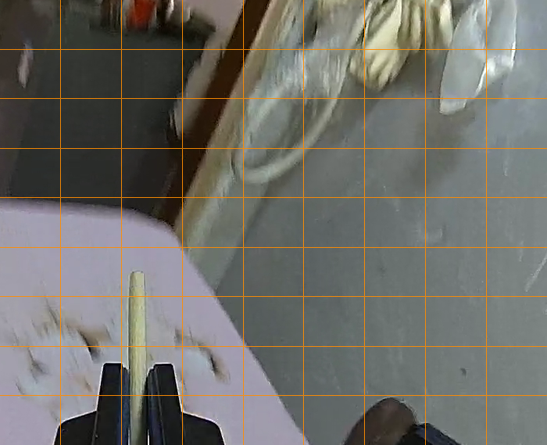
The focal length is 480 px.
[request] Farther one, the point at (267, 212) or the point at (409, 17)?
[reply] The point at (267, 212) is further.
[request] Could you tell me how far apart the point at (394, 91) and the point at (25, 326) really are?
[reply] About 75.7 cm, straight-line.
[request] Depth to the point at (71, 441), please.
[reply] 8.1 cm from the camera.
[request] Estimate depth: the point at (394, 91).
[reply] I'd say 86.8 cm.
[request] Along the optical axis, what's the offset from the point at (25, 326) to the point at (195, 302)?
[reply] Roughly 14.4 cm farther from the camera.
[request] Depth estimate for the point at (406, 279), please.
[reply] I'd say 82.1 cm.
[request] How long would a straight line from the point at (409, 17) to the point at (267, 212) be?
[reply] Best guess: 53.8 cm.
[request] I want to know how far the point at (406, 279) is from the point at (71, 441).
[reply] ~79.1 cm
